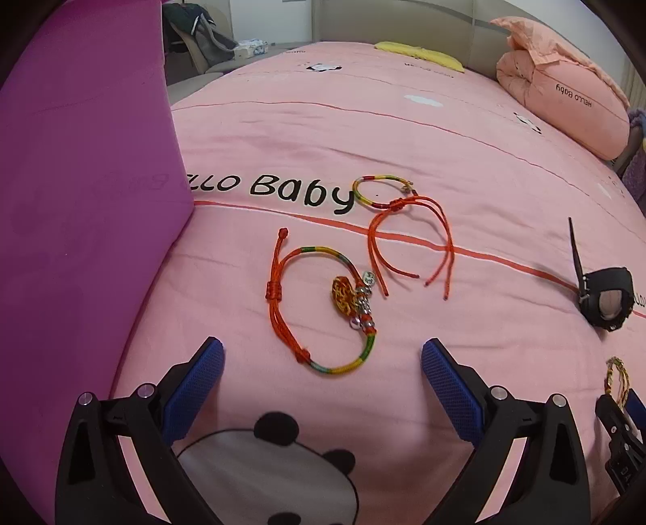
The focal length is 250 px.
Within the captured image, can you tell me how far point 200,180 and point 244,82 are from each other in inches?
15.82

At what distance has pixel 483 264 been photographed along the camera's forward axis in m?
0.148

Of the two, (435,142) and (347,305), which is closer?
(347,305)

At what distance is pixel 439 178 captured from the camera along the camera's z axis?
203 millimetres

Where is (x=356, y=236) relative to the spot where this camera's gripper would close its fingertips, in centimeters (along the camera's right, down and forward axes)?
(2.1, -5.7, 2.7)

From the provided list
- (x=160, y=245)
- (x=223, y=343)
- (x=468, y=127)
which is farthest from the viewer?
(x=468, y=127)

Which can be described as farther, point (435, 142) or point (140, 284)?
point (435, 142)

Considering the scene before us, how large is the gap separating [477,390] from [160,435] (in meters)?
0.100

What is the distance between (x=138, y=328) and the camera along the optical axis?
119mm

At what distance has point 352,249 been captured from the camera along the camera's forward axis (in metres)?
0.151

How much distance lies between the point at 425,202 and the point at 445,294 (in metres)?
0.083

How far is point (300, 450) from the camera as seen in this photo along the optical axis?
0.292ft

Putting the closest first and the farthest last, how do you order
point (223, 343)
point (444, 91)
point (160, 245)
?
point (223, 343) → point (160, 245) → point (444, 91)

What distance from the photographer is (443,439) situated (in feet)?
0.292

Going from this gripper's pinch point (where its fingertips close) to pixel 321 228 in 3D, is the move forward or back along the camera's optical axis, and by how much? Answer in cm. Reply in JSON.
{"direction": "forward", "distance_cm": 3.0}

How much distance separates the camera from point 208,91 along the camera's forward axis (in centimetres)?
39.7

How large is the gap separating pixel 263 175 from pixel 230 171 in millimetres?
36

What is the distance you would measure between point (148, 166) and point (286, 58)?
0.833 metres

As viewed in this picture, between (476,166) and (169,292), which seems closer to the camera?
(169,292)

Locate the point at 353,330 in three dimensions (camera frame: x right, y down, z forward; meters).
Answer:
(0.015, 0.030, 0.123)

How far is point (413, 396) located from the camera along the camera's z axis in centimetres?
10.3

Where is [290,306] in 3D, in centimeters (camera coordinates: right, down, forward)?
(-1.8, 1.9, 13.0)

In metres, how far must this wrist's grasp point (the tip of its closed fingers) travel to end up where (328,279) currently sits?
0.031

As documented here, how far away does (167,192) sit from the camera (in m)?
0.134

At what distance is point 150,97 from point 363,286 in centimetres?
16.5

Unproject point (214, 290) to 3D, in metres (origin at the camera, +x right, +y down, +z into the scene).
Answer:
(-0.064, 0.012, 0.135)

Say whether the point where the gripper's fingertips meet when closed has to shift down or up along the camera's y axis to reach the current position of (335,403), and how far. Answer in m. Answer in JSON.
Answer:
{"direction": "down", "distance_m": 0.026}
